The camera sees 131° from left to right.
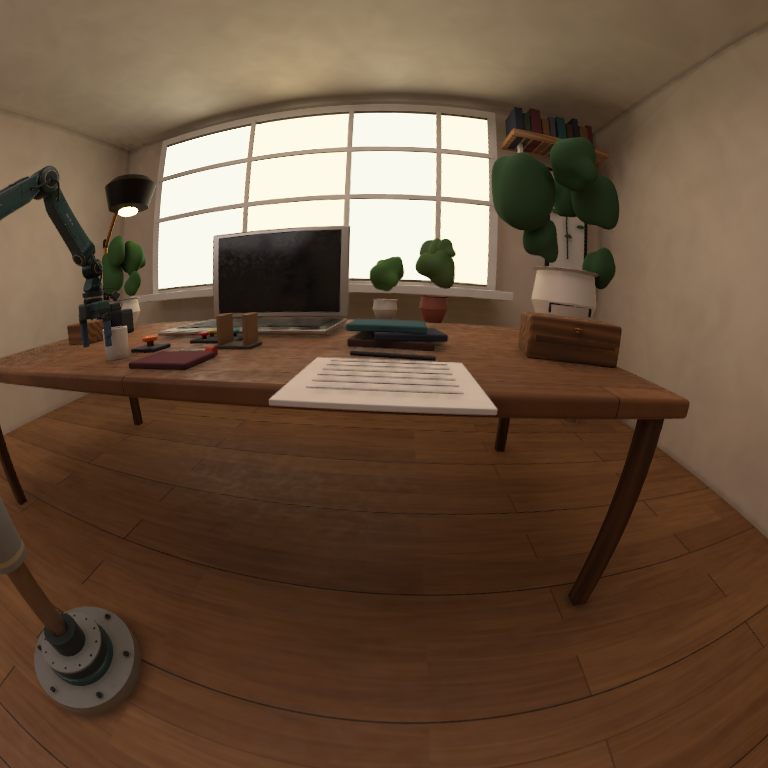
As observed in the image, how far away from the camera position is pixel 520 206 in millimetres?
1270

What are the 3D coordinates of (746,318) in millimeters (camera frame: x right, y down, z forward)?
(2025, -366, 1057)

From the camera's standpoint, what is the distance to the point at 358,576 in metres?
1.014

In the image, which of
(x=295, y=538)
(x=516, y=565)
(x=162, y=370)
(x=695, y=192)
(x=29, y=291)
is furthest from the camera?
(x=29, y=291)

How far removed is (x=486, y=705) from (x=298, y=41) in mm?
3423

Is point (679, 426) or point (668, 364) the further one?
point (668, 364)

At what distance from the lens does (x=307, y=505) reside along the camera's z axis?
1.395 m

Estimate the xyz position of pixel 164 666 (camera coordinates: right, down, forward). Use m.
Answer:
(-0.604, 0.777, 0.545)

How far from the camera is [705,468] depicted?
53.54 inches

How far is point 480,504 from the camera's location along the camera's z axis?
142.6 cm

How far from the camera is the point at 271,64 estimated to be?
1.652 metres

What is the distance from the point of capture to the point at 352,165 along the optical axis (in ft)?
8.047

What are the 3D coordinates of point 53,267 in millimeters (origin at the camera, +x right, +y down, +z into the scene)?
(-3119, -1100, 1929)

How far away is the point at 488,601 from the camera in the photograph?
893 mm

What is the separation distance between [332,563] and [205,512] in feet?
2.083

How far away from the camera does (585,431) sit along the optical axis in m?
2.198

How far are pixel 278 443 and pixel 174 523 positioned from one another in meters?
0.879

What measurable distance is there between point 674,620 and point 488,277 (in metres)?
2.666

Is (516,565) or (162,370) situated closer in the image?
(162,370)

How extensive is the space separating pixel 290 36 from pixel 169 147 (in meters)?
1.911

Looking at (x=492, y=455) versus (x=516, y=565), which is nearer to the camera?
(x=516, y=565)

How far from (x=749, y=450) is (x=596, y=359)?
56.62 inches

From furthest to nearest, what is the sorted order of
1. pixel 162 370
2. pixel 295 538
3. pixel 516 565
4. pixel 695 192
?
pixel 695 192 > pixel 295 538 > pixel 516 565 > pixel 162 370
